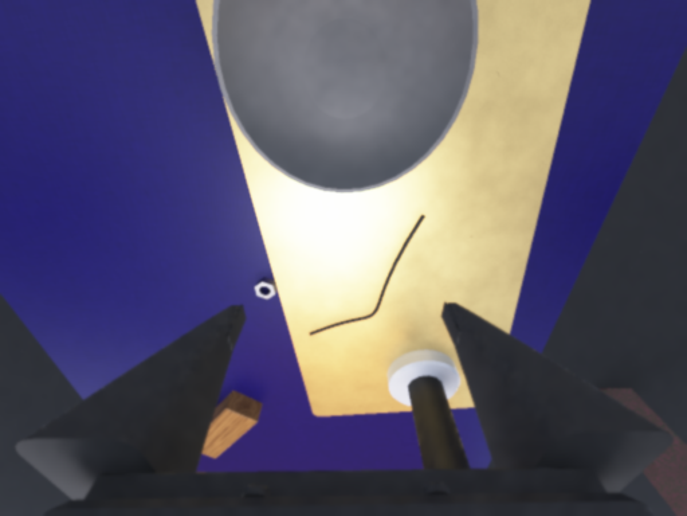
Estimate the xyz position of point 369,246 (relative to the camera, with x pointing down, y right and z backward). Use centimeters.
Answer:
(-1.1, 2.6, -28.0)

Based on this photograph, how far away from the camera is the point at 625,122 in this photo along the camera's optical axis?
0.23 metres

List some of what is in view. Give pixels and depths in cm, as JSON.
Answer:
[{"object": "block", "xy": [231, 422], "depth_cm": 38.8}, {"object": "nut", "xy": [263, 290], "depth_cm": 30.7}, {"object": "bowl", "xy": [345, 83], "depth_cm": 20.9}]

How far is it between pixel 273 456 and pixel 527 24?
0.64 meters

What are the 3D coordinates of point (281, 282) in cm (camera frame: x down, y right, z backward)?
(2.7, -6.7, -30.3)

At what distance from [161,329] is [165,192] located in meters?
0.18

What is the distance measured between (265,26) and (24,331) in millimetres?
2228

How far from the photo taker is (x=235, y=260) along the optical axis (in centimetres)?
29.2

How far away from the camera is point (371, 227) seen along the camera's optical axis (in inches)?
10.64

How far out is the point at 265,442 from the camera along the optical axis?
0.47 metres

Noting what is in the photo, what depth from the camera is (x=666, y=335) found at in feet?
4.93

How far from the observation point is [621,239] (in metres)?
1.23

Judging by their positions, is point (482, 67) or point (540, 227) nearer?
point (482, 67)

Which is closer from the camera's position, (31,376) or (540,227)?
(540,227)

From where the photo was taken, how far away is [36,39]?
20.2 centimetres

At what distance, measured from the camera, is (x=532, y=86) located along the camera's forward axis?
0.695 feet

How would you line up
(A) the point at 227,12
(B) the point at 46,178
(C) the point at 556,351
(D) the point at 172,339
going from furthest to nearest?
1. (C) the point at 556,351
2. (D) the point at 172,339
3. (B) the point at 46,178
4. (A) the point at 227,12

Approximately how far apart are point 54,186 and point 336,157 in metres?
0.26
